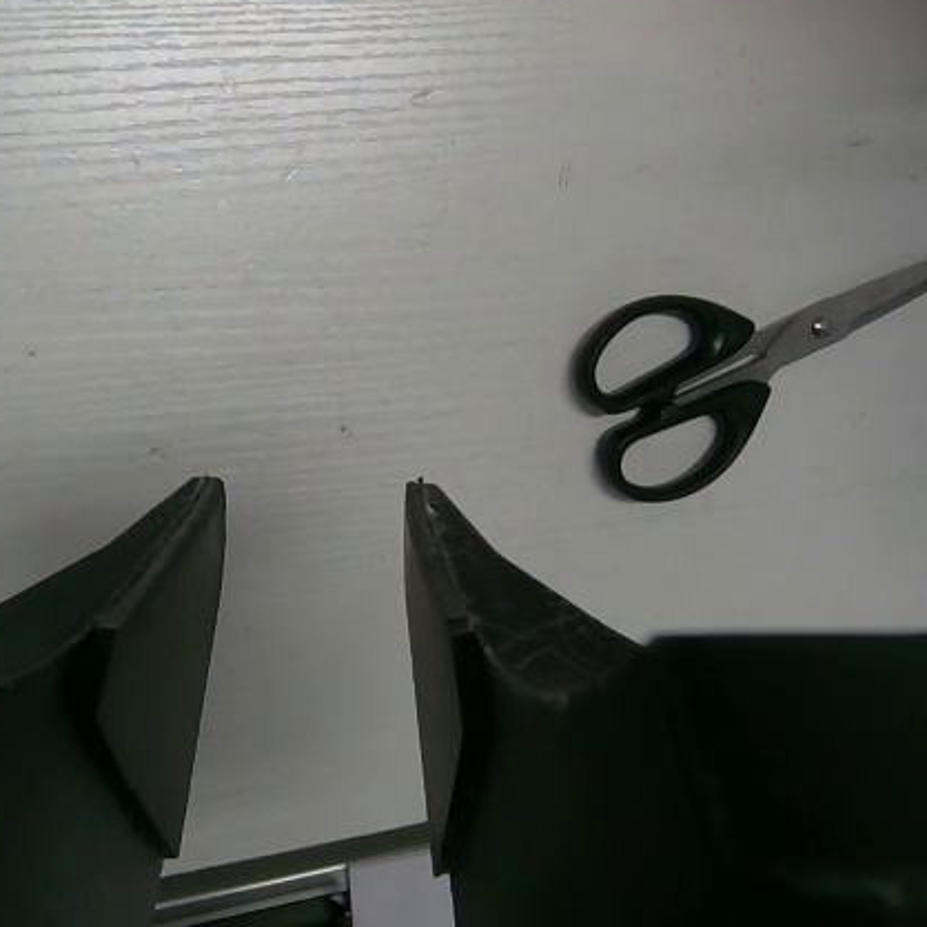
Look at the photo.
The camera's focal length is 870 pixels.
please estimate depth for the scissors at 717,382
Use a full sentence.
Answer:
The photo places the scissors at 717,382 at a depth of 0.274m.
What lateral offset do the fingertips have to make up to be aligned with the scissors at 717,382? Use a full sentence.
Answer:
Lining my fingers up with the scissors at 717,382 takes a sideways move of 0.123m to the right.
